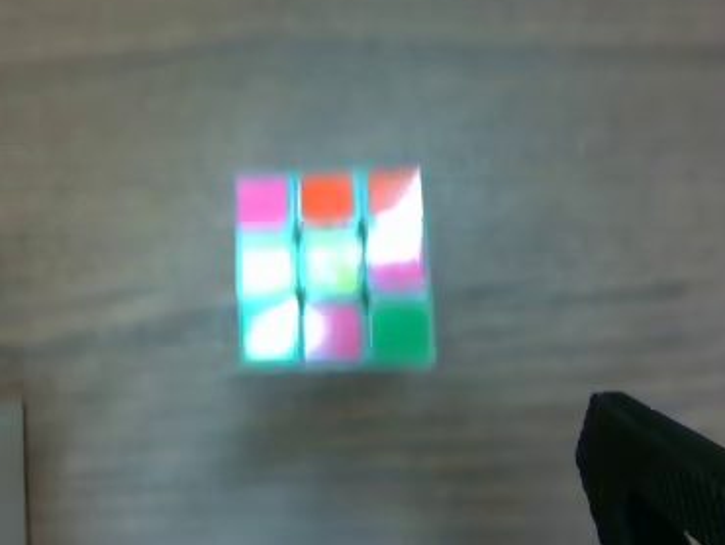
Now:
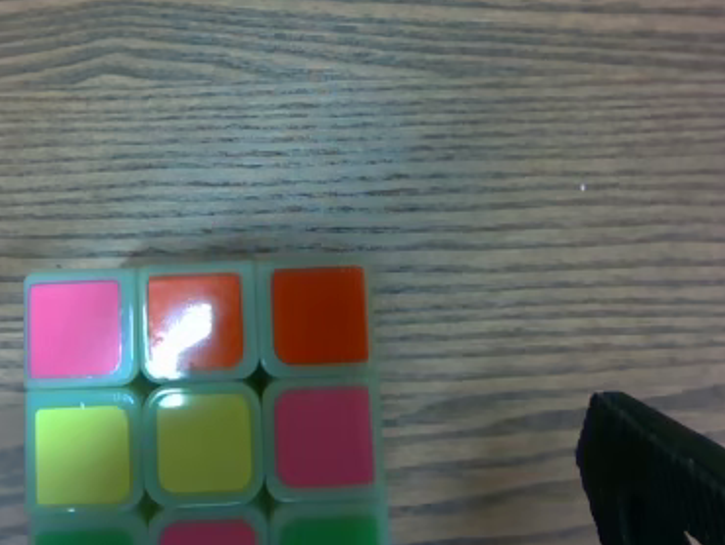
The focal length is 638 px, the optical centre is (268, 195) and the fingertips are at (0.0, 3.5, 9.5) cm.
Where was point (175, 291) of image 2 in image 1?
[317, 183]
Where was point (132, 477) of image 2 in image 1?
[293, 278]
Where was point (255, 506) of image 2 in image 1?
[359, 299]
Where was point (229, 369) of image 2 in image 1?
[345, 222]
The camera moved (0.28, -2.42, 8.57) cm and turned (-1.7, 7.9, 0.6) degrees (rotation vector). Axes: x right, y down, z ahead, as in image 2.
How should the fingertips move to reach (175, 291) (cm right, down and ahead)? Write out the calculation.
Same point in image 1: (317, 183)
Lens distortion: small
With the camera's turn undone = (317, 183) rotated by (1.7, -7.9, -0.6) degrees = (229, 164)
Disparity in y = 164 - 291 = -127 px
Pixels from centre = 164 - 195 = -31 px
Depth = (focal length * move down - pixels from centre * move ahead) / disparity = (638 * (-2.42) - (-31) * 8.57) / (-127) = (-1543.96 - (-265.67)) / (-127) = -1278.29 / (-127) = 10.1 cm
Right of the camera = (x - centre x) * depth / focal length = (175 - 268) * 10.1 / 638 = -1.5 cm
Down from the camera = (y - centre y) * depth / focal length = (291 - 195) * 10.1 / 638 = 1.5 cm
Offset = (right, down, depth) - fingertips = (-1.5, 1.5, 10.1) - (0.0, 3.5, 9.5) = (-1.5, -2.0, 0.6) cm
If I closed now, would that point be between the fingertips? maybe
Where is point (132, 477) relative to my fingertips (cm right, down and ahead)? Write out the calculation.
Same point in image 1: (293, 278)
Lens distortion: small
With the camera's turn undone = (293, 278) rotated by (1.7, -7.9, -0.6) degrees = (206, 259)
Disparity in y = 259 - 477 = -218 px
Pixels from centre = 259 - 195 = 64 px
Depth = (focal length * move down - pixels from centre * move ahead) / disparity = (638 * (-2.42) - 64 * 8.57) / (-218) = (-1543.96 - 548.48) / (-218) = -2092.44 / (-218) = 9.6 cm
Right of the camera = (x - centre x) * depth / focal length = (132 - 268) * 9.6 / 638 = -2.0 cm
Down from the camera = (y - centre y) * depth / focal length = (477 - 195) * 9.6 / 638 = 4.2 cm
Offset = (right, down, depth) - fingertips = (-2.0, 4.2, 9.6) - (0.0, 3.5, 9.5) = (-2.0, 0.7, 0.1) cm
If I closed now, would that point be between the fingertips? maybe
